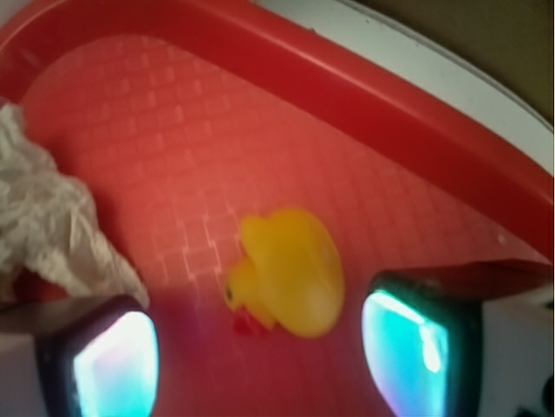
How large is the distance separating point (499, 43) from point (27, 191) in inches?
6.35

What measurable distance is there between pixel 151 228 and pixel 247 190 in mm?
33

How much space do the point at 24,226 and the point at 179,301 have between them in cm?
4.6

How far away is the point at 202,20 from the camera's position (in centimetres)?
9.2

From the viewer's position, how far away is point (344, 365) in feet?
0.278

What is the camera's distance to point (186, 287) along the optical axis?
8.7 cm

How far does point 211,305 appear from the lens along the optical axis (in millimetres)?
86

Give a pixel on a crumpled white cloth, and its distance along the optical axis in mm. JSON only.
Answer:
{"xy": [52, 226], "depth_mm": 70}

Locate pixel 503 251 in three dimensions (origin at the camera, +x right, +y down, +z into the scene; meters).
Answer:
(0.083, 0.013, 0.092)

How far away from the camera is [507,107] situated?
0.104 metres

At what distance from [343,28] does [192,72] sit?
61 millimetres

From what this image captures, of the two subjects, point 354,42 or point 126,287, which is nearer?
point 126,287

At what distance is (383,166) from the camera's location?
0.316 ft

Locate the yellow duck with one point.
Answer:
[290,274]

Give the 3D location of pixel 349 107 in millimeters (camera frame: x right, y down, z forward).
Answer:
(28, -34, 91)

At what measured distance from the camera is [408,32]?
10.7 cm

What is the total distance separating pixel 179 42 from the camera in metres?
0.100
